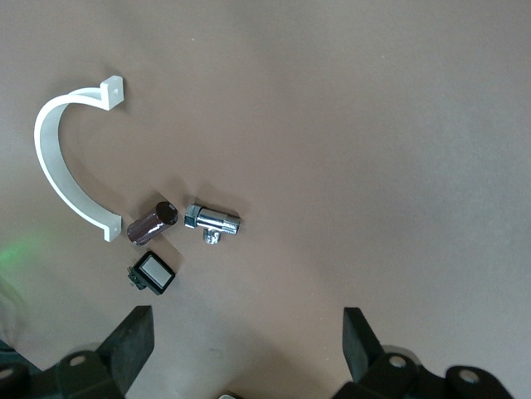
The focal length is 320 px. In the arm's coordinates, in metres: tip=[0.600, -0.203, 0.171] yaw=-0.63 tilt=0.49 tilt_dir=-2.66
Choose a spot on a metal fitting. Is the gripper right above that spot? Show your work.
Metal fitting: pixel (216, 222)
Spot straight below the gripper: (297, 177)
Gap right in the image ≈ -0.084 m
Gap up in the image ≈ -0.053 m
Image right, in the arm's axes = (cos(yaw), sin(yaw)) = (cos(-0.63), sin(-0.63)) = (0.808, -0.589)
Image up, in the arm's axes = (-sin(yaw), cos(yaw)) = (0.589, 0.808)
Move = gap right × image right + gap up × image up = -0.084 × (0.808, -0.589) + (-0.053) × (0.589, 0.808) = (-0.099, 0.007) m
New position = tip + move = (0.600, -0.203) + (-0.099, 0.007) = (0.501, -0.196) m
Length of the move = √((-0.099)² + 0.007²) = 0.099 m
Lined up (within 0.02 m)? 0.099 ≥ 0.02, so no
